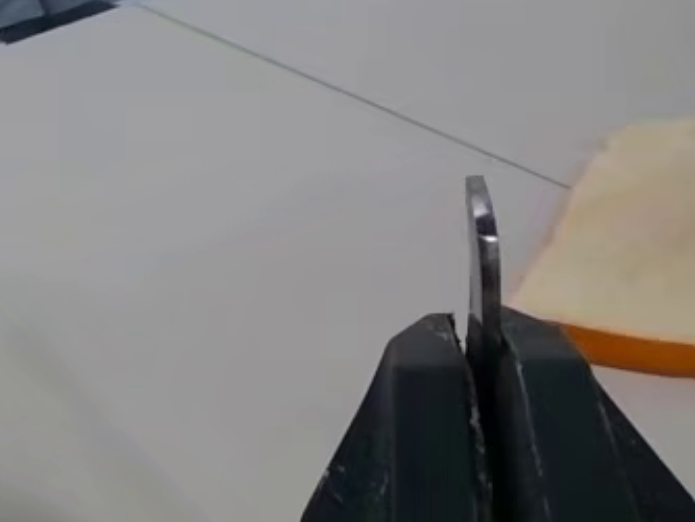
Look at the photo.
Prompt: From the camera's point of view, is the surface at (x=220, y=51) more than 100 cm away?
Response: Nope.

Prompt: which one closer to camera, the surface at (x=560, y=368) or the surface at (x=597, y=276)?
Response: The surface at (x=560, y=368).

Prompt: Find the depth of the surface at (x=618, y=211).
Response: ~26.7 cm.

